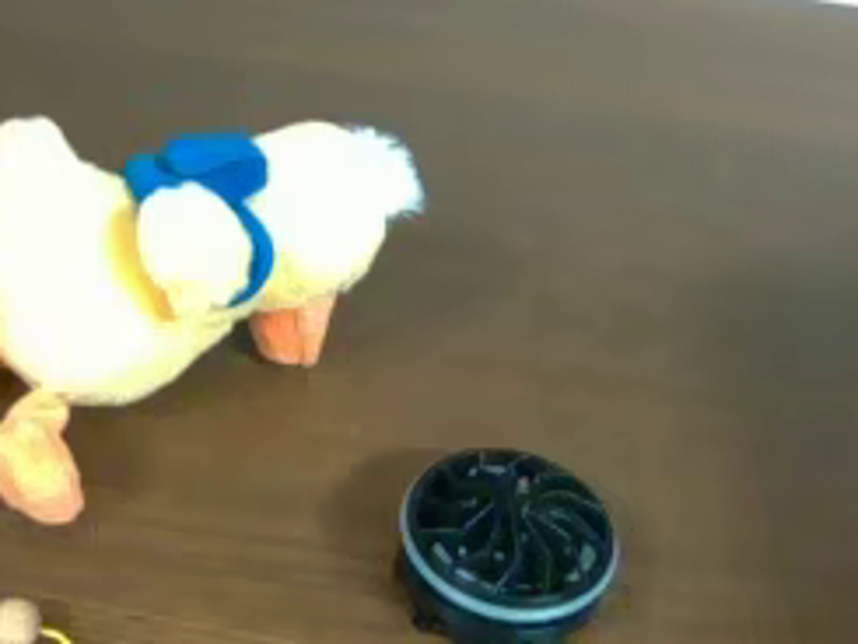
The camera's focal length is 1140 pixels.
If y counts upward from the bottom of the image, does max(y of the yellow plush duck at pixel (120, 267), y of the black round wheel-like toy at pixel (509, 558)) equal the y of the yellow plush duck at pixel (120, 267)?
yes
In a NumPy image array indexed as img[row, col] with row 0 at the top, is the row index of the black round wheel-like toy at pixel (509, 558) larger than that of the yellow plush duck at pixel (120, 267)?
yes
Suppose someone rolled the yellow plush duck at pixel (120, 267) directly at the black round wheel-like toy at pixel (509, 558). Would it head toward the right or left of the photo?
right
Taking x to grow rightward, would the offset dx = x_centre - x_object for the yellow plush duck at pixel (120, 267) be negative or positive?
positive
